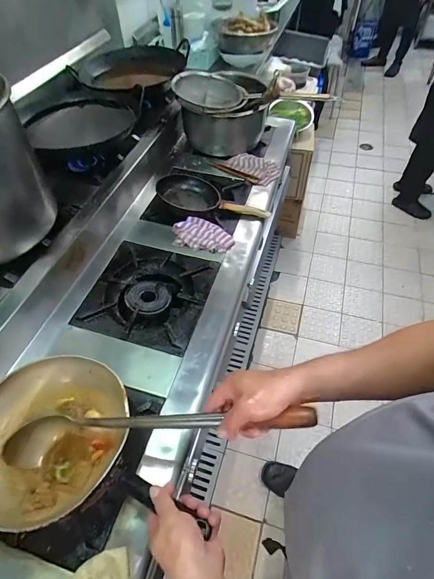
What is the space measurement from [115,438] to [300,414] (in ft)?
1.22

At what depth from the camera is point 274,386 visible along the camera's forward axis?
451mm

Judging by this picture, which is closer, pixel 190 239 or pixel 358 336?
pixel 190 239

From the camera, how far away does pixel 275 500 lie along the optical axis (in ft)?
4.20

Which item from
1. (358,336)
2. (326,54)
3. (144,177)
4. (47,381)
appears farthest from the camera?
(326,54)

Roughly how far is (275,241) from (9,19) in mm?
1637

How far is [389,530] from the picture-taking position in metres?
0.24

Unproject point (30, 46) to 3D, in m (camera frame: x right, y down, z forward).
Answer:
(-0.808, -1.048, 1.438)

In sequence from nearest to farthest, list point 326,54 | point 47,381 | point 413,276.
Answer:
point 47,381
point 413,276
point 326,54

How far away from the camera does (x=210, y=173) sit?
1230 mm

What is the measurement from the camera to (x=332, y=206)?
234.3 centimetres

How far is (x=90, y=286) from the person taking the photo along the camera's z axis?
34.64 inches

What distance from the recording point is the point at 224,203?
1.09m

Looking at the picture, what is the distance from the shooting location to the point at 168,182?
1138mm

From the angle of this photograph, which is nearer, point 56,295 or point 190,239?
point 56,295

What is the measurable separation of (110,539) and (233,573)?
0.82 meters

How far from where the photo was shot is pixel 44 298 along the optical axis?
864mm

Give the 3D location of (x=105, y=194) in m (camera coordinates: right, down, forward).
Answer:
(-0.340, -0.289, 1.016)

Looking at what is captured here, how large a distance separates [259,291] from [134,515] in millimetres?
1376

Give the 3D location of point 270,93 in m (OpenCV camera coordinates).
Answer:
(0.198, -0.722, 1.229)

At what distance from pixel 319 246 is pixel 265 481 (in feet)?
4.55

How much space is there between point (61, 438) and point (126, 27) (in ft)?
5.83
